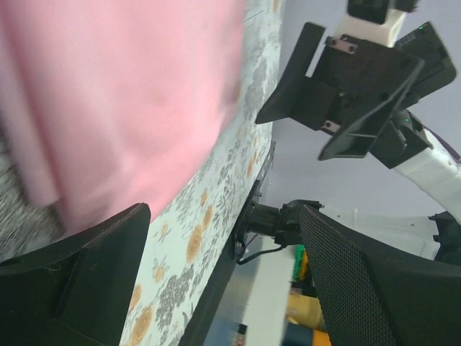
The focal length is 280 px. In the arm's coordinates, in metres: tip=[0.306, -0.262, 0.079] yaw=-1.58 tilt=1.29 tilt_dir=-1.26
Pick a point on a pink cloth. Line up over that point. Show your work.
Pink cloth: at (119, 93)
Going straight down, the gripper lands at: (136, 192)
Offset right in the picture ~ -0.003 m
Offset up in the picture ~ 0.058 m
Picture right, in the arm's axes = (cos(yaw), sin(yaw)) = (cos(-1.58), sin(-1.58)) = (-0.009, -1.000)
Picture up, in the arm's axes = (-sin(yaw), cos(yaw)) = (1.000, -0.009)
Move = offset right * picture right + offset up * picture up = -0.003 * (-0.009, -1.000) + 0.058 * (1.000, -0.009) = (0.058, 0.002) m
Goal = tip + move = (0.306, -0.262) + (0.058, 0.002) = (0.364, -0.260) m
Distance to move = sqrt(0.058**2 + 0.002**2) = 0.058 m
Already lined up (within 0.02 m)? 0.058 >= 0.02, so no
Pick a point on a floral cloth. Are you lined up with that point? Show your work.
Floral cloth: at (188, 236)
Going straight down, the gripper lands at: (136, 192)
Offset right in the picture ~ 0.086 m
Offset up in the picture ~ -0.121 m
Picture right, in the arm's axes = (cos(yaw), sin(yaw)) = (cos(-1.58), sin(-1.58)) = (-0.009, -1.000)
Picture up, in the arm's axes = (-sin(yaw), cos(yaw)) = (1.000, -0.009)
Move = offset right * picture right + offset up * picture up = 0.086 * (-0.009, -1.000) + (-0.121) * (1.000, -0.009) = (-0.122, -0.085) m
Goal = tip + move = (0.306, -0.262) + (-0.122, -0.085) = (0.184, -0.347) m
Distance to move = sqrt((-0.122)**2 + (-0.085)**2) = 0.149 m
Lined up (within 0.02 m)? 0.149 >= 0.02, so no
